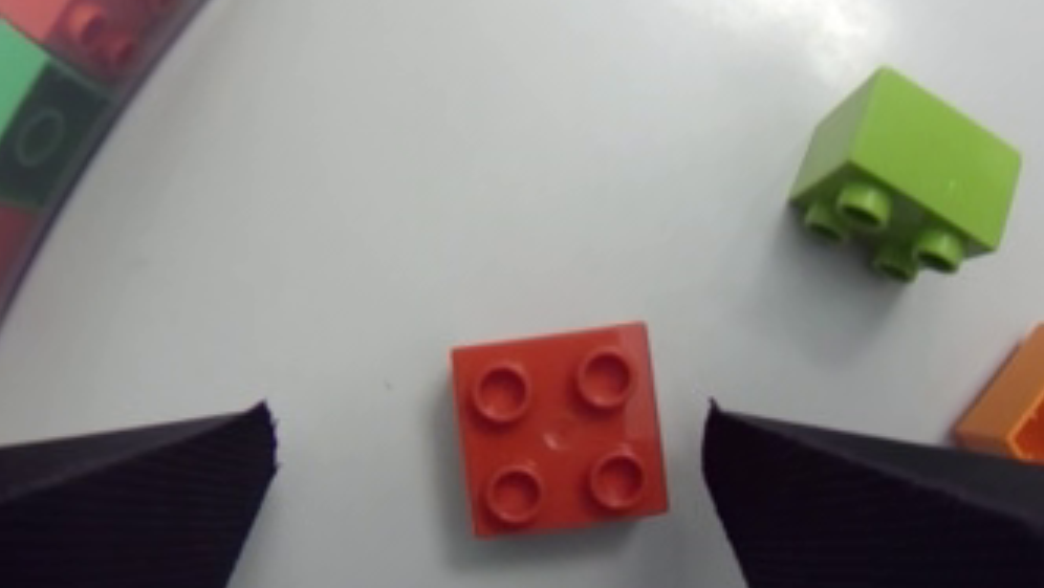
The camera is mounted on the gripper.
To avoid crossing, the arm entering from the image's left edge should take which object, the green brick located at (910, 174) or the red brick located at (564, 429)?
the red brick

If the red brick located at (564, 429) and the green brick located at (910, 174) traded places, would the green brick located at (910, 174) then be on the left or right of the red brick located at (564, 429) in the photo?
left

